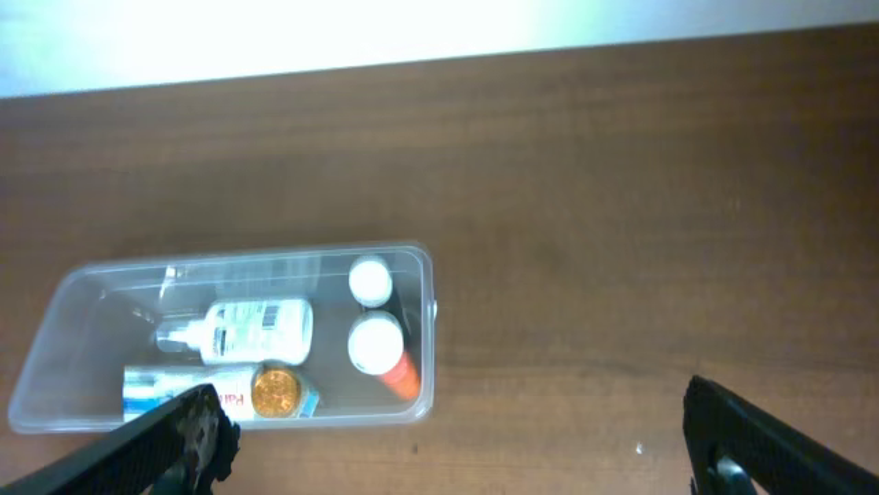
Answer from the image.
- How far does the container at (120, 300) sit to either side of the jaws?
A: left by 30.4 cm
B: right by 30.4 cm
- A
- how far do I still have to push forward to be even with the container at (120, 300)
A: 28.9 cm
B: 53.1 cm
C: 179.5 cm
D: 97.6 cm
- A
